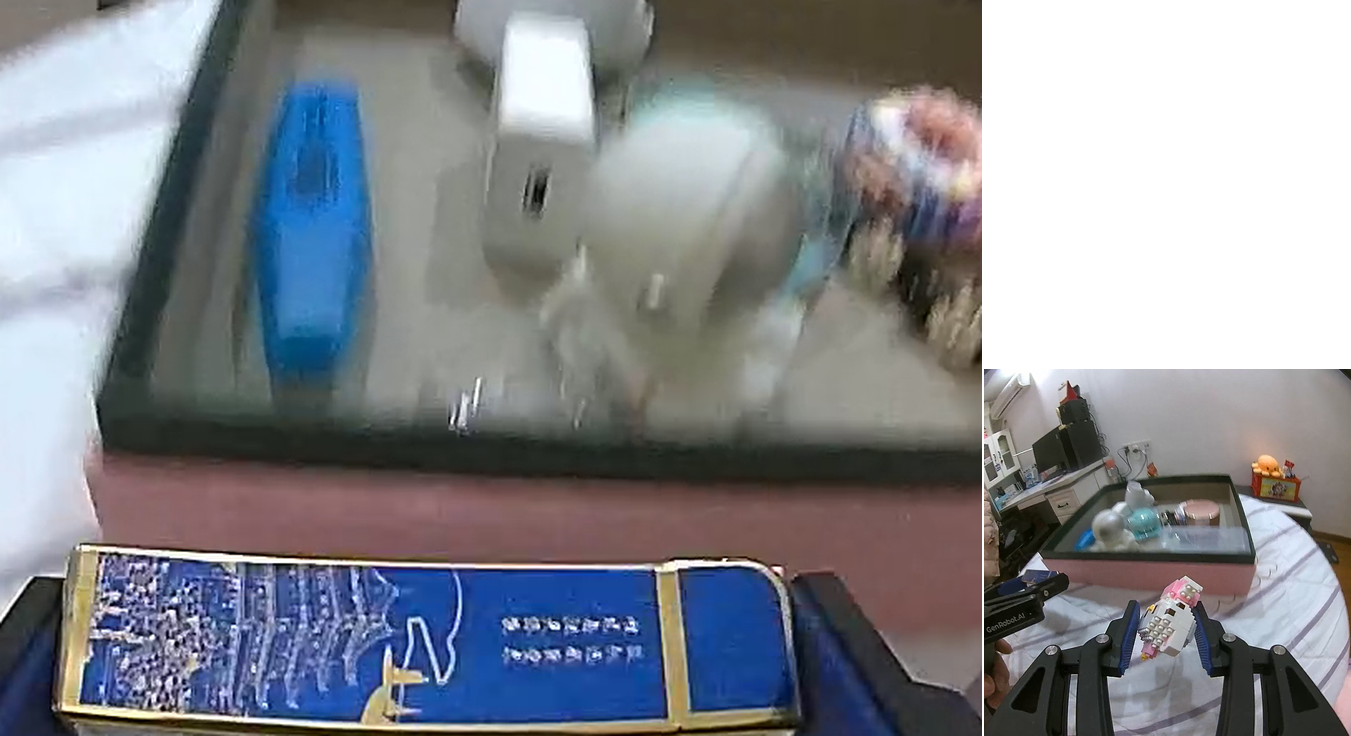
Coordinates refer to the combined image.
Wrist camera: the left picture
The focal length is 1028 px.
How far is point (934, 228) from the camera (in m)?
0.261
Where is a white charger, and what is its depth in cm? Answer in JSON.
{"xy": [538, 161], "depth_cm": 23.6}
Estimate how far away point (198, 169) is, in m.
0.206
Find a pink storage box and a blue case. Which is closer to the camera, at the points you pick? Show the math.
Pink storage box: at (713, 535), depth ≈ 16.0 cm
Blue case: at (314, 219), depth ≈ 23.3 cm
Compare the depths: 16.0 < 23.3
Closer: pink storage box
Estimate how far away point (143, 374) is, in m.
0.159
